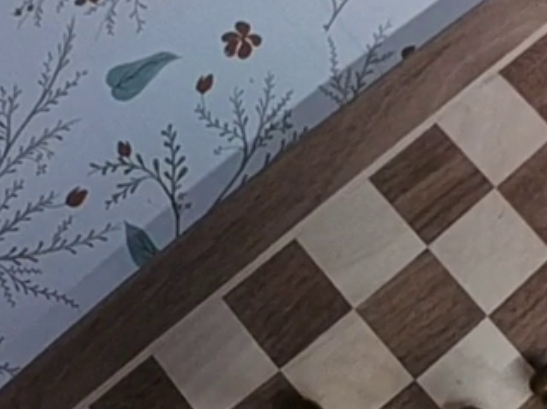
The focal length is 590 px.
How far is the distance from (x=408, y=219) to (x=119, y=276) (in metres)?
0.112

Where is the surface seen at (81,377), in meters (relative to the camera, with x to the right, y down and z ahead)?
(-0.067, 0.059, 0.189)

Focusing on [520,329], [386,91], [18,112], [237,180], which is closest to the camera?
[520,329]

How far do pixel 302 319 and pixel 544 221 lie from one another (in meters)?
0.085

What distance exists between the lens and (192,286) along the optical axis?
190 millimetres

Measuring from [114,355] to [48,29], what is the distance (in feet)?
0.504

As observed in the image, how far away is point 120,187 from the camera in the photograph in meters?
0.228

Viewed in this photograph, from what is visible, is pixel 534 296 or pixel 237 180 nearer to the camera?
pixel 534 296

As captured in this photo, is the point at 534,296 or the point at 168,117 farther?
the point at 168,117

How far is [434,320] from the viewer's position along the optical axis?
0.176 metres

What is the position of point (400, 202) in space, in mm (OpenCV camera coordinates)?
(41, -1, 186)

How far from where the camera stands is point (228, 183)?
22.2 cm

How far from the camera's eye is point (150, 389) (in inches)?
7.27

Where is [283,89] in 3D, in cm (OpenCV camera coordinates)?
(0.4, -4.5, 22.8)

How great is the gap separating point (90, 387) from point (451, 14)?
7.86 inches

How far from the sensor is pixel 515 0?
197 millimetres

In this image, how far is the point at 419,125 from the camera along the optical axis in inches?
7.53

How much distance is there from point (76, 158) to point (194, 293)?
0.283 ft

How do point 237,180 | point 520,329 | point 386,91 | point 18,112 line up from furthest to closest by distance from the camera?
point 18,112
point 237,180
point 386,91
point 520,329

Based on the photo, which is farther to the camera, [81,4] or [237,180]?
[81,4]

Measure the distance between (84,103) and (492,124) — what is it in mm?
164

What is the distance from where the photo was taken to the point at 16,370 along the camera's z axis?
0.218 m

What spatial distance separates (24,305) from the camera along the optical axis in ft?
0.734
